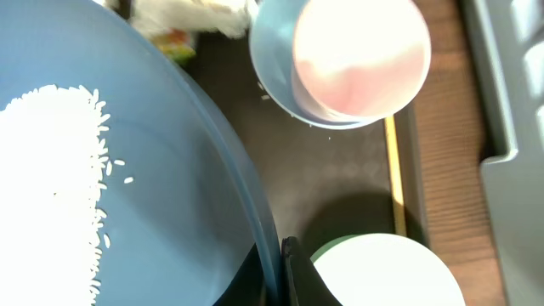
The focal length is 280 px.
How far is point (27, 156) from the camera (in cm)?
12.7
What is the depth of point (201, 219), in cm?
11.4
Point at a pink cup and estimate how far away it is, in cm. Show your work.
Pixel: (361, 43)
Edges: (294, 59), (429, 59)
Apparent size = 429 - 294 = 135 px
Real size ≈ 7.2 cm
Depth = focal length × real size / apparent size = 280 × 7.2 / 135 = 14.9 cm
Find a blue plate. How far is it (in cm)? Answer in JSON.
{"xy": [178, 228], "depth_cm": 11.9}
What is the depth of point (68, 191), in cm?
12.8
